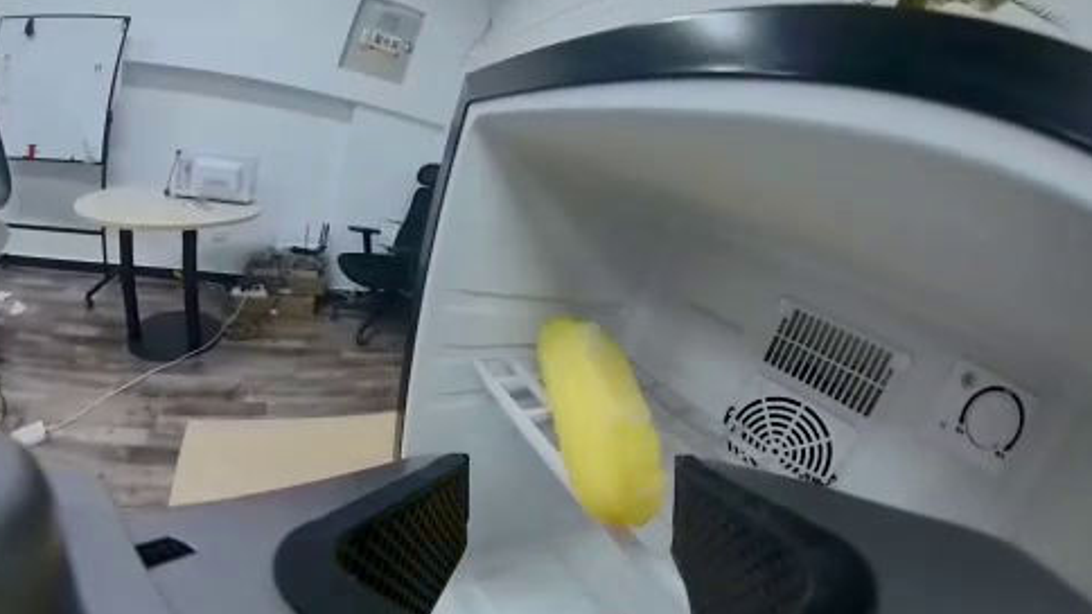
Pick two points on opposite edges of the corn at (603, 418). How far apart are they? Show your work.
True size ≈ 4.0 cm
Endpoints: (555, 435), (645, 405)
Size in pixels = √((645 − 555)² + (435 − 405)²) = 95 px
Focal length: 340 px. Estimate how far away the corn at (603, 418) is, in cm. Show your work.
Distance from the camera = focal length × true size / size in pixels = 340 × 4.0 / 95 = 14.3 cm
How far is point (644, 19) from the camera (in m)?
1.077
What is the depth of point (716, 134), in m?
0.081
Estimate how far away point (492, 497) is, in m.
0.299
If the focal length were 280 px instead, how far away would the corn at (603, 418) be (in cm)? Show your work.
Distance from the camera = focal length × true size / size in pixels = 280 × 4.0 / 95 = 11.8 cm
